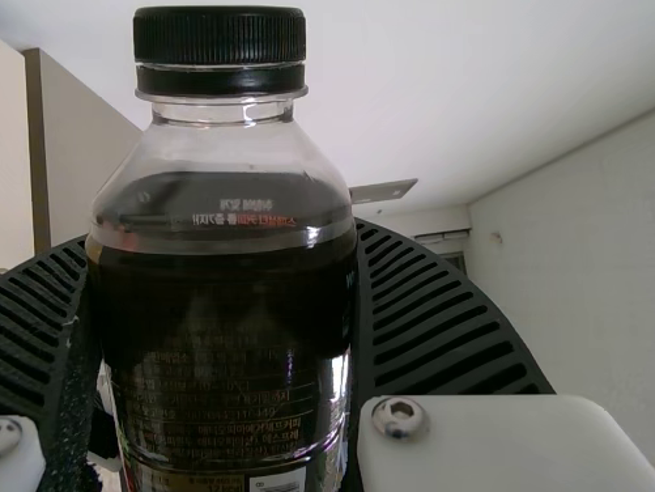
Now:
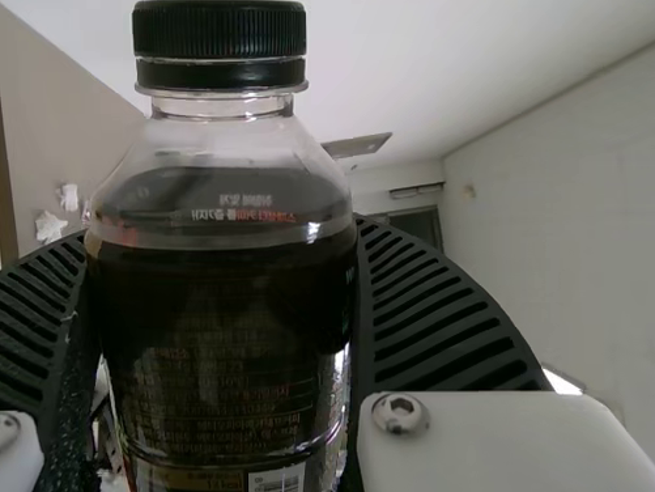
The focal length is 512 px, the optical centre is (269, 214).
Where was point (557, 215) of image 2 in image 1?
[587, 265]
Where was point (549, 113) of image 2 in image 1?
[577, 162]
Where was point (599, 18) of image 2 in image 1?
[625, 72]
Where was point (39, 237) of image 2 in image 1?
hidden
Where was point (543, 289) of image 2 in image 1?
[574, 341]
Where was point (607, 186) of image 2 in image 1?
[639, 237]
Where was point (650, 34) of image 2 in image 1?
out of view
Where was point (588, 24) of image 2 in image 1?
[615, 77]
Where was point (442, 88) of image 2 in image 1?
[468, 136]
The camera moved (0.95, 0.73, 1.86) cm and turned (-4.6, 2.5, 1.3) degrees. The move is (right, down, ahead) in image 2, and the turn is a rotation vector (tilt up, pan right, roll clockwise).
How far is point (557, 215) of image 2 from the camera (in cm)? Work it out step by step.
Same point in image 1: (587, 265)
Lens distortion: small
With the camera's turn undone = (587, 265) rotated by (4.6, -2.5, -1.3) degrees = (556, 216)
Parallax in x = 556 - 557 = -1 px, too small to triangulate
Estimated depth ≈ 200.7 cm
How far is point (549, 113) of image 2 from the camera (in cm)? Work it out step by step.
Same point in image 1: (577, 162)
Lens distortion: small
With the camera's turn undone = (577, 162) rotated by (4.6, -2.5, -1.3) degrees = (549, 115)
Parallax in y = 115 - 113 = 2 px, too small to triangulate
Estimated depth ≈ 201.8 cm
